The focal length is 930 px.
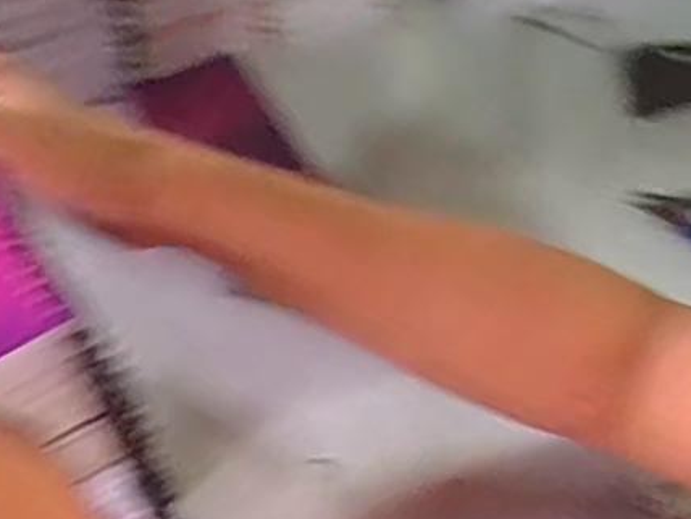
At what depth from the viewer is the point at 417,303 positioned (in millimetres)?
358

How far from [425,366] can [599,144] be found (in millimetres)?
341

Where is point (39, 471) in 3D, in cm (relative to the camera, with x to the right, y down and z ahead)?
(-10.0, 6.9, 29.6)

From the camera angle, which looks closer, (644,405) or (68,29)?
(644,405)

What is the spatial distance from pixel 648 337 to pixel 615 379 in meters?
0.020

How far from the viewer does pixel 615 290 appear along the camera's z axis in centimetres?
36.5

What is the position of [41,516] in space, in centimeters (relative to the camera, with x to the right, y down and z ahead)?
(-9.9, 8.4, 29.4)

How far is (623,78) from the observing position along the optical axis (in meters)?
0.649

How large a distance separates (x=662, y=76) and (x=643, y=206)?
10.7 centimetres

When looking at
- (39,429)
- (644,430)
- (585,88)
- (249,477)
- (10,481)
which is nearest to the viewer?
(10,481)

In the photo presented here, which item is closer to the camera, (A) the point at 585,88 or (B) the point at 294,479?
(B) the point at 294,479

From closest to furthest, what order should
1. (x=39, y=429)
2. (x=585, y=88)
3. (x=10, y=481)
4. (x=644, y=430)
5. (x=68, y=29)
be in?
(x=10, y=481) < (x=39, y=429) < (x=644, y=430) < (x=68, y=29) < (x=585, y=88)

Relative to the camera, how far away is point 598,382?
35.4cm

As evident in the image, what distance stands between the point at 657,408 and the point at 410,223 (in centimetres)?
11.3

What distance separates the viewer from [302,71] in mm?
606

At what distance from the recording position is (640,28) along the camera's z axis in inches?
25.37

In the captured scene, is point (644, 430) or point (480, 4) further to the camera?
point (480, 4)

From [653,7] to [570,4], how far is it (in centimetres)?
5.3

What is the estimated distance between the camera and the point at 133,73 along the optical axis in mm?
633

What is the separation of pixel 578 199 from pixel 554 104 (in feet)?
0.305

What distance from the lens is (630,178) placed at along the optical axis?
2.179 feet

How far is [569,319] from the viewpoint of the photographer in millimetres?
353

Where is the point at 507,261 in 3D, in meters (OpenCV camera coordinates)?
(0.061, 0.001, 0.360)
